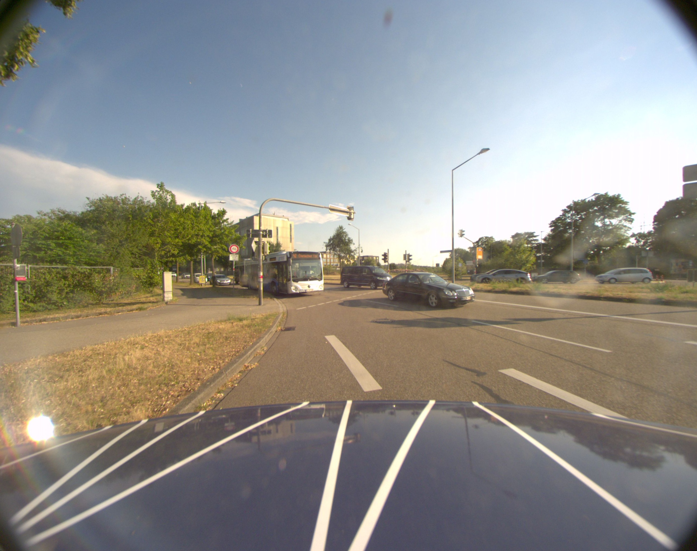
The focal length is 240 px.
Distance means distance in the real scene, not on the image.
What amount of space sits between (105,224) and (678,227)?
262ft

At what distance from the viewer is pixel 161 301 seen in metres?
13.4

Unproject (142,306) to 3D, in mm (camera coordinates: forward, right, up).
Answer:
(11968, -10142, -1351)

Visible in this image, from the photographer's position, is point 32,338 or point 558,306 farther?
point 558,306

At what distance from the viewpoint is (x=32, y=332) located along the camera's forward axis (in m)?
6.73

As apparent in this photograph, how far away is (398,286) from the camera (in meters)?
11.9

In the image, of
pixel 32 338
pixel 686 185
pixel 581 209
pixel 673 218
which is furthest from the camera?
pixel 581 209

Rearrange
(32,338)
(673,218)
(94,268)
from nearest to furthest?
(32,338) < (94,268) < (673,218)

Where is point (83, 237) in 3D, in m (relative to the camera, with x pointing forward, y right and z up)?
(13.26, -14.44, 2.20)

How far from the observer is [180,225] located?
18554 millimetres

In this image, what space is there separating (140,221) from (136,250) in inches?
171

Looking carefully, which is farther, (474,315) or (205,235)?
(205,235)

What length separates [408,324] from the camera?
7904 mm

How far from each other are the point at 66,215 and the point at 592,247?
9449 centimetres

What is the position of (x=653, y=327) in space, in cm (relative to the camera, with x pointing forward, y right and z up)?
(669, 830, -135)

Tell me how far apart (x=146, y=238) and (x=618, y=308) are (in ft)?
82.9

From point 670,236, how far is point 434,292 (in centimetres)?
6284

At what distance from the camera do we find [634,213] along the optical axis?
58.2 meters

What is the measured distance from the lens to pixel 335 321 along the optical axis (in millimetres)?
8383

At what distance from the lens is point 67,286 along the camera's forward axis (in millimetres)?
11112

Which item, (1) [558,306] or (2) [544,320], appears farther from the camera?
(1) [558,306]

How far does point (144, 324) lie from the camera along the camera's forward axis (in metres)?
7.93

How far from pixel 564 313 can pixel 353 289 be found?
1476 cm
